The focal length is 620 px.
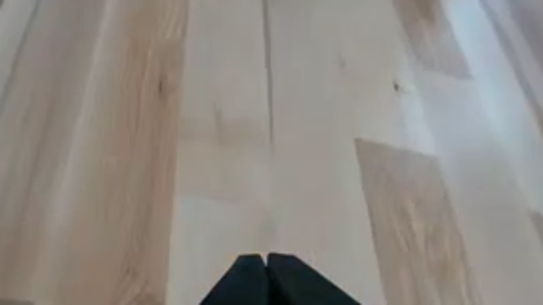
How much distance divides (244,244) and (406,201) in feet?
0.298

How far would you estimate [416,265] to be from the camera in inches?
10.60

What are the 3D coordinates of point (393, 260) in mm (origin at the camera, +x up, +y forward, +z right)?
(-46, 268, 51)

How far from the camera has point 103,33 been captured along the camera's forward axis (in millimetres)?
305

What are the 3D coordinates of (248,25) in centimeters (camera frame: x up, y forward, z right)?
(7.1, 35.3, -1.4)

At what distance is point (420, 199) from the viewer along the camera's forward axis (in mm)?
300

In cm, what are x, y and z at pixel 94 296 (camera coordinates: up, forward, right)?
(-5.0, 20.8, -6.2)

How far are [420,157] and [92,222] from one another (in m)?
0.172

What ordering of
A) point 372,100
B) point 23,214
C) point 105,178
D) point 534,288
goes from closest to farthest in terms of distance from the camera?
point 23,214 → point 105,178 → point 534,288 → point 372,100

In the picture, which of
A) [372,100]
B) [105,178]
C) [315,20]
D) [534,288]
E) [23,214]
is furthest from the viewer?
[315,20]

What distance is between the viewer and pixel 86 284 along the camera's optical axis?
0.687ft

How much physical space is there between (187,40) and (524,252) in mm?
196

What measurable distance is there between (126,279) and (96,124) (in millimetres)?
77

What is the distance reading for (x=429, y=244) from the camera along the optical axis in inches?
11.08

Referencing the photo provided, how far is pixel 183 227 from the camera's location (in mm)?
241

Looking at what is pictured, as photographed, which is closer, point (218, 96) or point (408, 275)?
point (408, 275)

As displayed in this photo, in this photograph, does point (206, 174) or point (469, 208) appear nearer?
point (206, 174)

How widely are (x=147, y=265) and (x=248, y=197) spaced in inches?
2.29

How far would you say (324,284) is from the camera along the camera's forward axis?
9.0 centimetres

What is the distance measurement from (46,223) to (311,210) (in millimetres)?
112

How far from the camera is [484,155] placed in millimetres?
342

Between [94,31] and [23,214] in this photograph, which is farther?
[94,31]

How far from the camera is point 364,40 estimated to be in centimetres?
38.2
